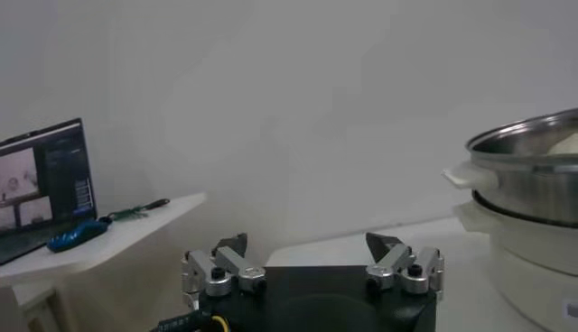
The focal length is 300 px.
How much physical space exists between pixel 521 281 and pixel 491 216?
81 millimetres

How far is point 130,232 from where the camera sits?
20.11 inches

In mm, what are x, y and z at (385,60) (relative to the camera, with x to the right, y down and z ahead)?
(223, -255, 688)

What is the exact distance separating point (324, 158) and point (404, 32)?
0.34 m

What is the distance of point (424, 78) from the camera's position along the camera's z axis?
2.222 feet

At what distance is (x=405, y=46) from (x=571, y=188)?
500mm

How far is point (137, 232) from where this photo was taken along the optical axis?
50.2 centimetres

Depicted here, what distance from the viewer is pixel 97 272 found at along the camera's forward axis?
100.6 cm

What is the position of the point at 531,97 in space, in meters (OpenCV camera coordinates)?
(0.524, -0.158, 0.638)

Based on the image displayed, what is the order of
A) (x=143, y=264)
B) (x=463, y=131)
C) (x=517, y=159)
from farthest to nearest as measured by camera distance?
1. (x=143, y=264)
2. (x=463, y=131)
3. (x=517, y=159)

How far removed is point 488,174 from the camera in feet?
1.12

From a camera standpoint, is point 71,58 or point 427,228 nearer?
point 427,228

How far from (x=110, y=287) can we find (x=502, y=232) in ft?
3.71

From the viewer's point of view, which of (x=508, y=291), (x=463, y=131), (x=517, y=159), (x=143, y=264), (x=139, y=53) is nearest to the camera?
(x=517, y=159)

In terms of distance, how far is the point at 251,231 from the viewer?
0.85m

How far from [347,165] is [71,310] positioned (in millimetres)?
1111

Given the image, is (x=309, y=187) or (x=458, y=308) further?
(x=309, y=187)

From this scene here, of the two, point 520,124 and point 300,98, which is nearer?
point 520,124

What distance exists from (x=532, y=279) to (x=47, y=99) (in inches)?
48.02

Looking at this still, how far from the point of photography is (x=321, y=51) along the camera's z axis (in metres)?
0.71

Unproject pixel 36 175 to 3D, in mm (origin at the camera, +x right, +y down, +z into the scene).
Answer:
(-642, 12, 750)

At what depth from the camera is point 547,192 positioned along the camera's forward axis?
0.944 feet

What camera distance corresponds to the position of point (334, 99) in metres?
0.73
